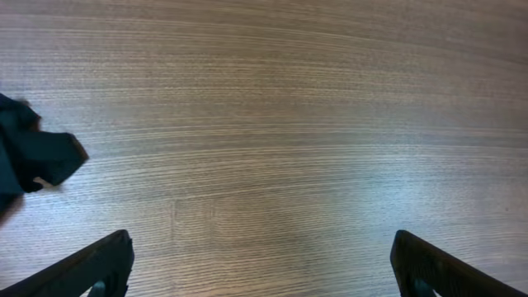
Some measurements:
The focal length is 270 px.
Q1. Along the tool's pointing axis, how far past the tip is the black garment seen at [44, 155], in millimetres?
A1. Around 125 millimetres.

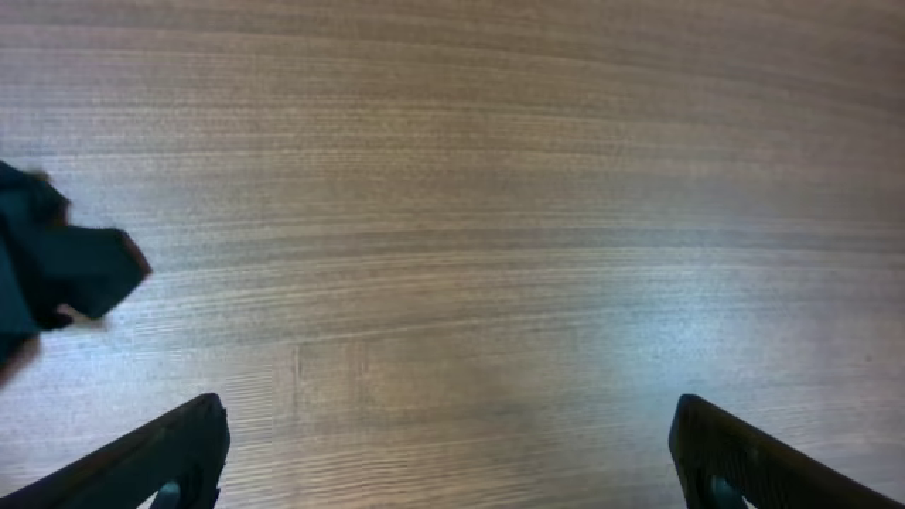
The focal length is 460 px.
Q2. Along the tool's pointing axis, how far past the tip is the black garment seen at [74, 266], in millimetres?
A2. Around 125 millimetres.

